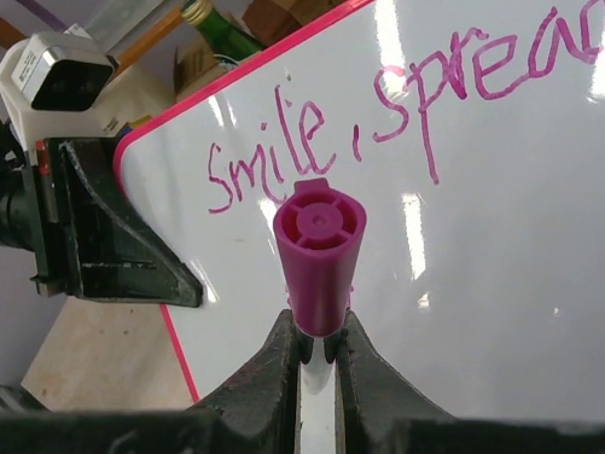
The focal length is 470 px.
1. Work out how far the spot at 175,192 is from the spot at 169,220. Use cm.
About 1.9 centimetres.
2. What depth does the camera see the spot at 156,176 at, in cm?
About 29.4 centimetres.
3. Work out how far the spot at 175,192 is from the camera's viewpoint. Use cm.
About 28.7 centimetres.
4. Which has the larger distance to the camera, the spot at 147,395 or the spot at 586,13?
The spot at 147,395.
5. Could you estimate how far the spot at 542,298 is from the camera, in cm?
About 18.8 centimetres.
6. How much distance lies between the spot at 594,199 and the spot at 542,298, point to point, in cm?
About 4.5 centimetres.
7. Please estimate how far the spot at 156,176 lies from the spot at 147,395. Use cm.
About 30.4 centimetres.
